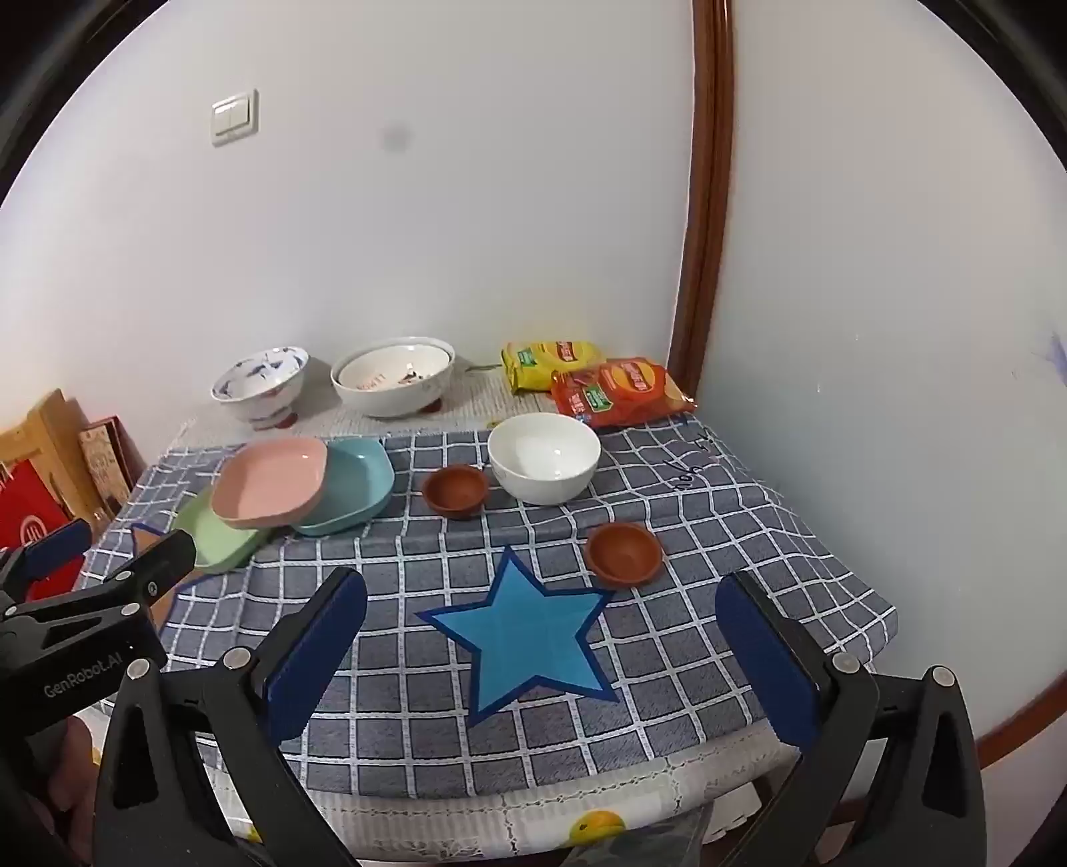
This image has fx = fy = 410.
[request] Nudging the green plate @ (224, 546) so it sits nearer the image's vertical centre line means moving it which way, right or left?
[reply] right
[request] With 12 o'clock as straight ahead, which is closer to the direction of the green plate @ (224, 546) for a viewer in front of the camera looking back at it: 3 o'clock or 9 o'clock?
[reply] 3 o'clock
